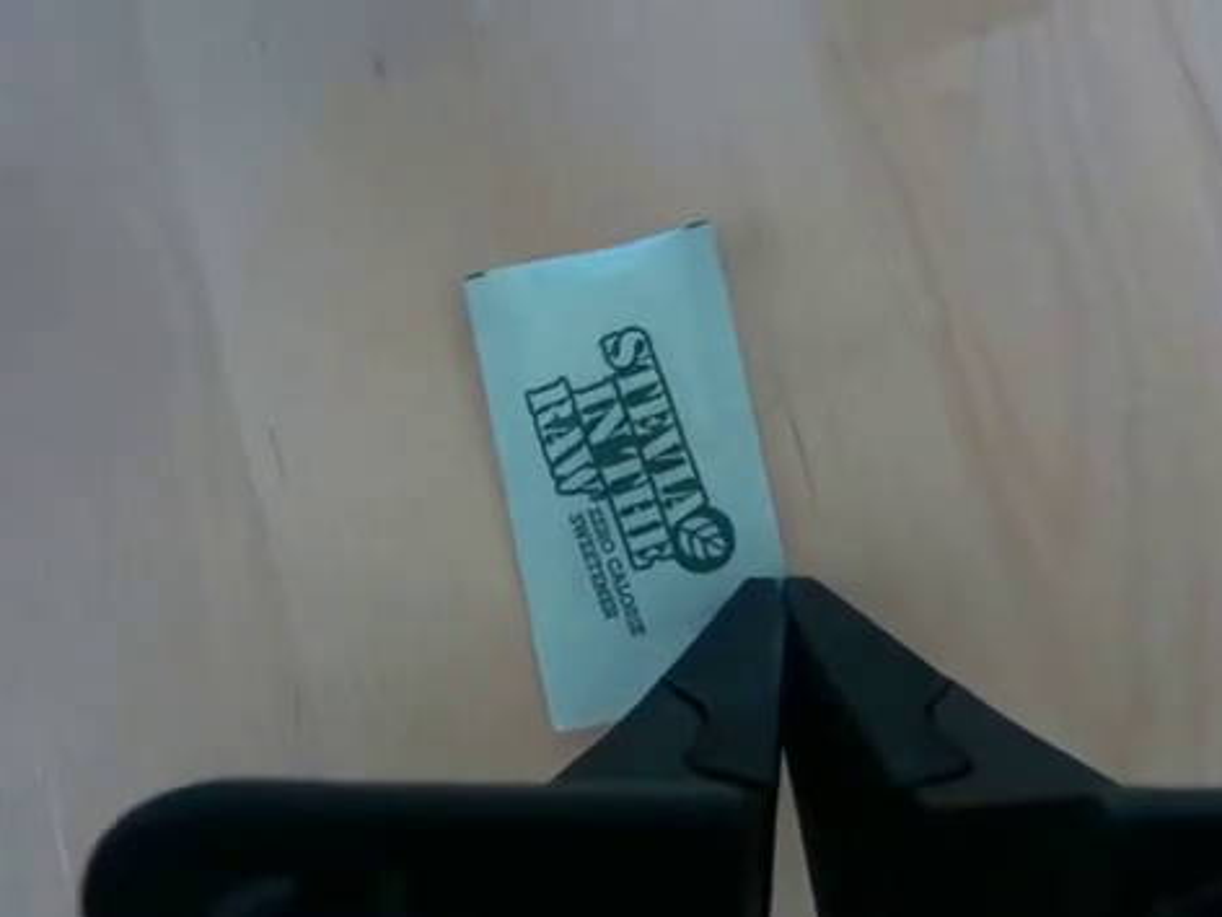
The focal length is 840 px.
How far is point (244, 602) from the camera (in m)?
0.10
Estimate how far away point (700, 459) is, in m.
0.10
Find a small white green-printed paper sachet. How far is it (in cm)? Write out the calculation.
Pixel: (601, 325)
Edges: (510, 503), (760, 449)
Apparent size = √((760 - 510)² + (503 - 449)²) = 256 px
Actual size ≈ 3.0 cm
Distance = focal length × actual size / apparent size = 840 × 3.0 / 256 = 9.8 cm
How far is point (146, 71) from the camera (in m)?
0.11
